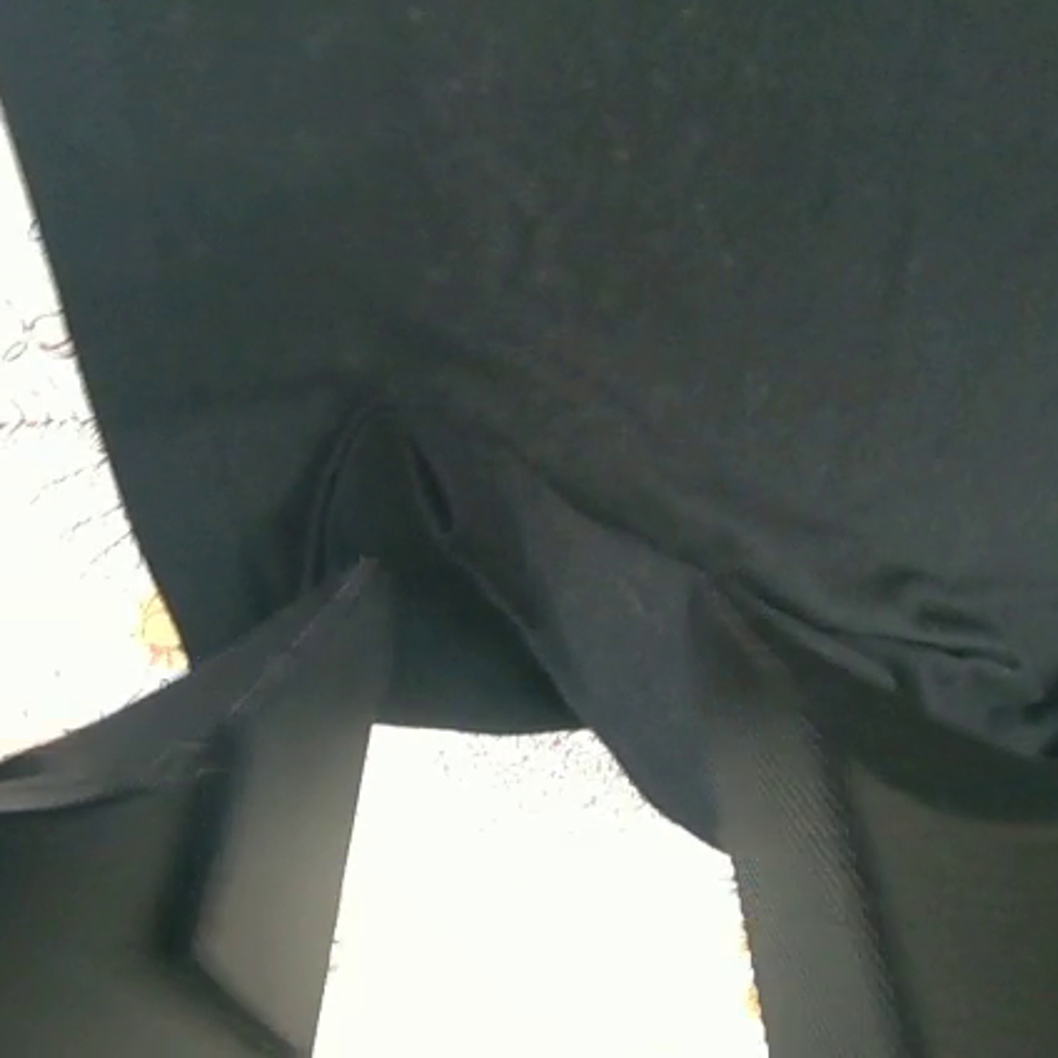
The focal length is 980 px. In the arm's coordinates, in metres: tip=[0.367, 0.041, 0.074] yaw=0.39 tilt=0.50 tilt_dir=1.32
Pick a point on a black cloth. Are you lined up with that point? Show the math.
Black cloth: at (844, 240)
Spot straight below the gripper: (447, 436)
Offset right in the picture: about 0.088 m
Offset up in the picture: about 0.032 m
Picture right, in the arm's axes = (cos(yaw), sin(yaw)) = (cos(0.39), sin(0.39)) = (0.925, 0.380)
Picture up, in the arm's axes = (-sin(yaw), cos(yaw)) = (-0.380, 0.925)
Move = offset right * picture right + offset up * picture up = 0.088 * (0.925, 0.380) + 0.032 * (-0.380, 0.925) = (0.069, 0.063) m
Target = tip + move = (0.367, 0.041) + (0.069, 0.063) = (0.436, 0.104) m
Length of the move = sqrt(0.069^2 + 0.063^2) = 0.093 m
Lined up (within 0.02 m)? 0.093 >= 0.02, so no
